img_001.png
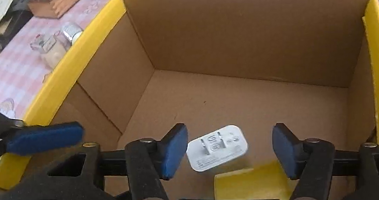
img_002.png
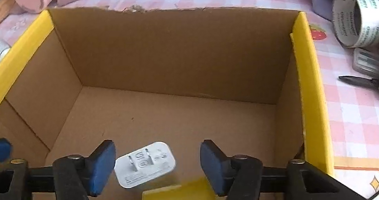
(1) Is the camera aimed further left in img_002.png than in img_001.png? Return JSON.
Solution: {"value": "no"}
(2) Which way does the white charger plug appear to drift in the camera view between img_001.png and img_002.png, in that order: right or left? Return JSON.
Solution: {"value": "left"}
